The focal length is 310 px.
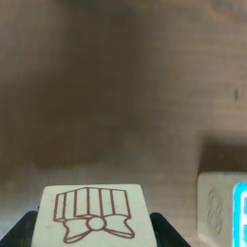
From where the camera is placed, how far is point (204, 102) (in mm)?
157

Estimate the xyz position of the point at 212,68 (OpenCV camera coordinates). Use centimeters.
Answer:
(4.4, -2.7, 15.8)

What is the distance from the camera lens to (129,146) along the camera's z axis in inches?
5.76

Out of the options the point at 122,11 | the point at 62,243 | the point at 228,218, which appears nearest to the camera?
the point at 62,243

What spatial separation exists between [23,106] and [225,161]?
0.102 meters

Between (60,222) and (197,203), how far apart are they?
0.300 feet

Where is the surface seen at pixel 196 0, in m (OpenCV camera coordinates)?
(0.036, -0.061, 0.157)

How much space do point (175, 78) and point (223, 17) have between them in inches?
1.62

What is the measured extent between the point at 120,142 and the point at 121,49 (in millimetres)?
44

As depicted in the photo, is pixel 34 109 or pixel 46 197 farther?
pixel 34 109

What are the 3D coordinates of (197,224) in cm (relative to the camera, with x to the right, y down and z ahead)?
(3.5, 4.9, 15.2)

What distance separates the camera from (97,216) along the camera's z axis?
0.268 feet

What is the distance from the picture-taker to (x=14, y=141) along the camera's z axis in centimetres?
13.3

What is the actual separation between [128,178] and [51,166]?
0.119 feet

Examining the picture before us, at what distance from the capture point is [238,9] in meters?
0.163

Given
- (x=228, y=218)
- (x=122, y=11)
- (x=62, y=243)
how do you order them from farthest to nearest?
(x=122, y=11)
(x=228, y=218)
(x=62, y=243)

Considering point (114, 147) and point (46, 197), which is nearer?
point (46, 197)

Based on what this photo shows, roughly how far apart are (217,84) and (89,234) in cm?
11.0

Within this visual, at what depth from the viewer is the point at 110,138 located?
5.67 inches

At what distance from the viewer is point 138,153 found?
0.147 m

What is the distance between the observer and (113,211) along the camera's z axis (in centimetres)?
8.4

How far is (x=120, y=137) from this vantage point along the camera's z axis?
0.145 m
